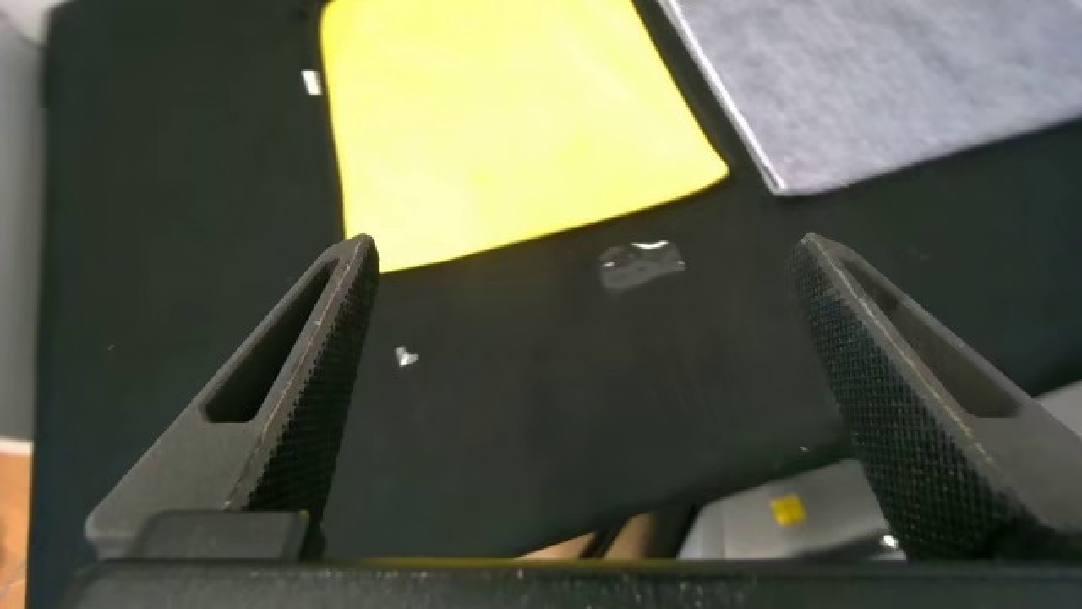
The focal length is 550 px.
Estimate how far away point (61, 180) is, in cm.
44.6
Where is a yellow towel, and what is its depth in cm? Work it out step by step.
Pixel: (516, 129)
Edges: (335, 139), (679, 93)
Size in pixels = √((679 - 335)² + (139 - 93)²) = 347 px
Real size ≈ 28.2 cm
Distance = focal length · real size / size in pixels = 550 · 28.2 / 347 = 44.7 cm
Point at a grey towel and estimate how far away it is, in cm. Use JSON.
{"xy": [866, 85], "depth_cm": 44.2}
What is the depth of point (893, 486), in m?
0.09
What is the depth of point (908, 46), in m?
0.46
